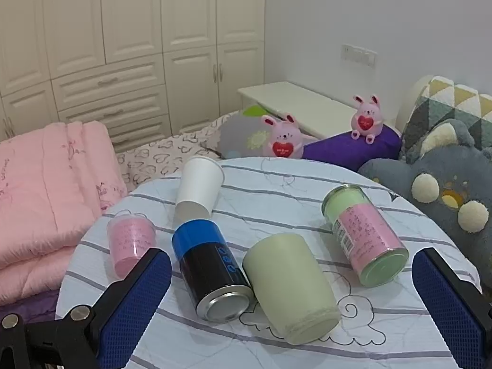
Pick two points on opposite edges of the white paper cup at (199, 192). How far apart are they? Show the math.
Physical span ≈ 5.7 cm
Edges: (179, 189), (217, 196)
Apparent span = sqrt((217 - 179)^2 + (196 - 189)^2) = 39 px
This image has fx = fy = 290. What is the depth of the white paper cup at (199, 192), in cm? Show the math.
Depth = focal length * physical span / apparent span = 290 * 5.7 / 39 = 42.4 cm
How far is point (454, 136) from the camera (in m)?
0.825
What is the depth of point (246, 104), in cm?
178.5
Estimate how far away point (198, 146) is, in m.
1.508
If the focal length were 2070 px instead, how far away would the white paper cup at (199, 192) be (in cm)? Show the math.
Depth = focal length * physical span / apparent span = 2070 * 5.7 / 39 = 302.5 cm
